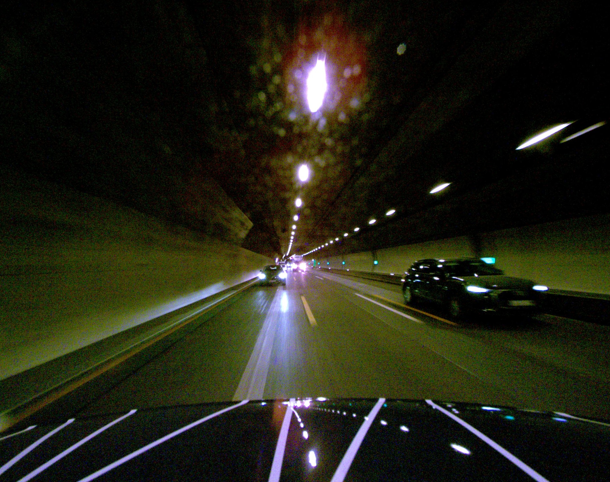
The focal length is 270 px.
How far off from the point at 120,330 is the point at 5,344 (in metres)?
2.35

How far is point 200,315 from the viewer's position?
27.6 ft

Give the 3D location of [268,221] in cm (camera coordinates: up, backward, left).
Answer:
(152, -2121, 291)

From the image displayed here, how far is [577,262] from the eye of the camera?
1119 centimetres

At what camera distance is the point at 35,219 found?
416 cm

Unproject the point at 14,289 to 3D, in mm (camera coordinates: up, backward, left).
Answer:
(-733, -3741, 4373)

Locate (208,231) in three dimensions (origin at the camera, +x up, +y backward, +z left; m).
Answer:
(0.46, -12.75, 4.70)

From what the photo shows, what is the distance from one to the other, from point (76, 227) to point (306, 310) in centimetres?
672

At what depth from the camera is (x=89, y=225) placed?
5318mm

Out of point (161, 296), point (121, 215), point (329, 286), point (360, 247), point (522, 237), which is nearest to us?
point (121, 215)

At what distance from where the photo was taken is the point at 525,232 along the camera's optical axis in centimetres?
1345

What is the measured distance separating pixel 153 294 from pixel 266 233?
2222 centimetres

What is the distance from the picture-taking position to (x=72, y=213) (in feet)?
16.0

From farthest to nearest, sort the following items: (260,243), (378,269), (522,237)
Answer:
1. (378,269)
2. (260,243)
3. (522,237)

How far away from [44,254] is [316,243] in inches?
1875

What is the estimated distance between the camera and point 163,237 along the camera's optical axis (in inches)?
333

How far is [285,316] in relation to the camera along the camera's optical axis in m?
8.19

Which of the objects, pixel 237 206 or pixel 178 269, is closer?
pixel 178 269

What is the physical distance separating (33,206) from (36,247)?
2.18ft

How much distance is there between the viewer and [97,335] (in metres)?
4.98

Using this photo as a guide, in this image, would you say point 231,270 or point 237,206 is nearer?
point 237,206

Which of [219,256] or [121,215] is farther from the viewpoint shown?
[219,256]

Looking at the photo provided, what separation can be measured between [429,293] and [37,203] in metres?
9.16
